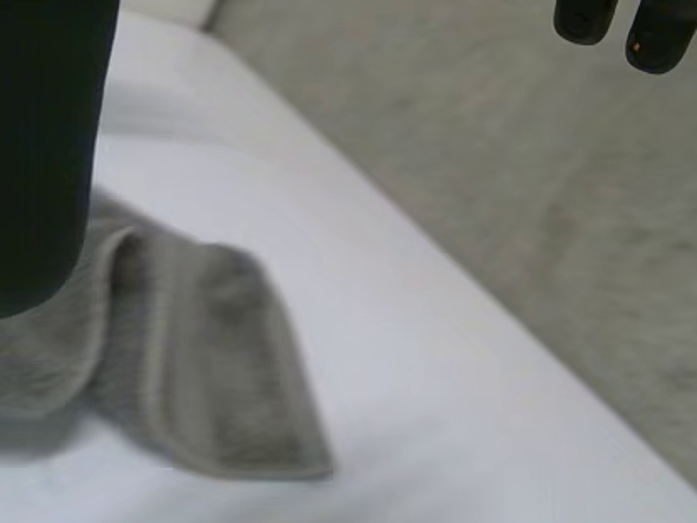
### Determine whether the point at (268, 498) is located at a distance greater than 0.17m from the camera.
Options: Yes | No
Yes

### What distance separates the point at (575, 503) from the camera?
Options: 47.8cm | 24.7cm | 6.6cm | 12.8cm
47.8cm

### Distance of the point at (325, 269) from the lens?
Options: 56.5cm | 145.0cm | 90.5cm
56.5cm

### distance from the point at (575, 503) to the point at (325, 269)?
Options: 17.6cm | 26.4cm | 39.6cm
26.4cm

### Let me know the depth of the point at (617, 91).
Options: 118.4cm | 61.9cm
61.9cm

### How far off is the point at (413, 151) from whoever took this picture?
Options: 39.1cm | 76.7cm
76.7cm

